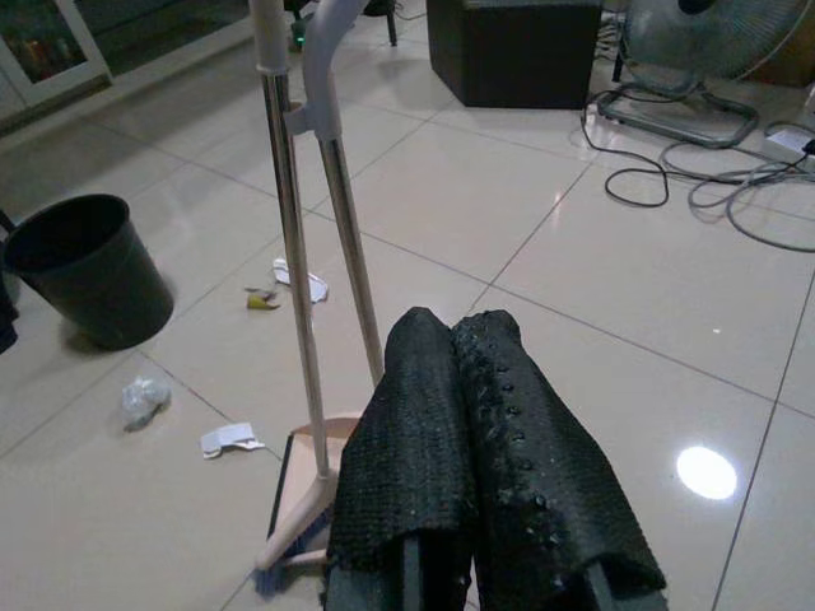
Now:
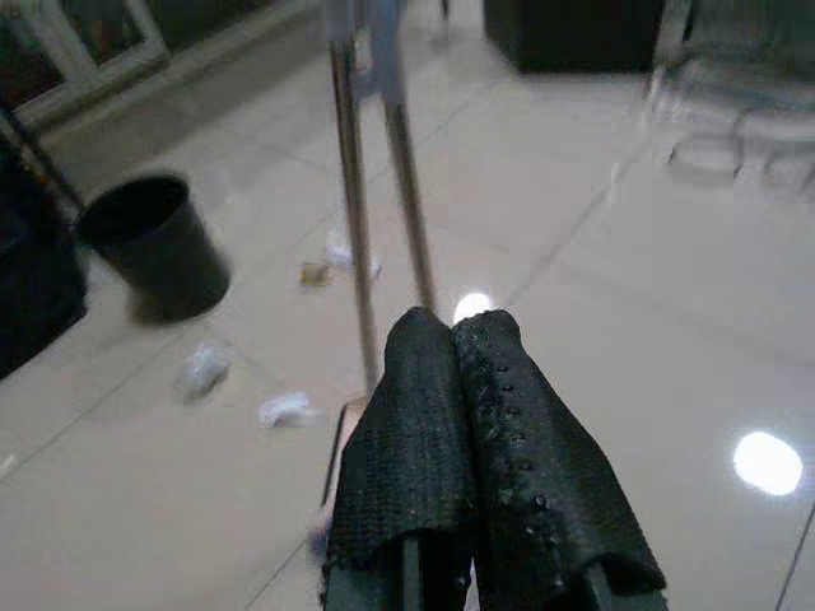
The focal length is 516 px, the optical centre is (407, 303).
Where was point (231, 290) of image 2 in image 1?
[173, 317]
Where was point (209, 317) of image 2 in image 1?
[149, 345]
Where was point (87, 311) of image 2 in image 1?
[15, 339]
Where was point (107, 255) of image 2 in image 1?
[38, 282]
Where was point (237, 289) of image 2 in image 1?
[179, 315]
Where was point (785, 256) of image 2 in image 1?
[708, 280]
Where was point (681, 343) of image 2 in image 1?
[618, 363]
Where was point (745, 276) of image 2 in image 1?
[674, 299]
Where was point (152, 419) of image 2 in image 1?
[84, 454]
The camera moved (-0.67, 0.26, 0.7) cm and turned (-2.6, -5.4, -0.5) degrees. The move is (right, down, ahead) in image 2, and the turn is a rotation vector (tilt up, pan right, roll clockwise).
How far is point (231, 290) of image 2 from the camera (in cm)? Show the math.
Match in image 1: (173, 317)
Lens distortion: small
With the camera's turn undone = (173, 317) rotated by (2.6, 5.4, 0.5) degrees = (229, 292)
Disparity in x = 229 - 231 = -2 px, too small to triangulate
Estimated depth ≈ 112.5 cm
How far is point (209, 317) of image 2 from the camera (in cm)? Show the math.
Match in image 1: (149, 345)
Lens distortion: small
With the camera's turn undone = (149, 345) rotated by (2.6, 5.4, 0.5) degrees = (208, 318)
Disparity in x = 208 - 209 = -1 px, too small to triangulate
Estimated depth ≈ 108.3 cm
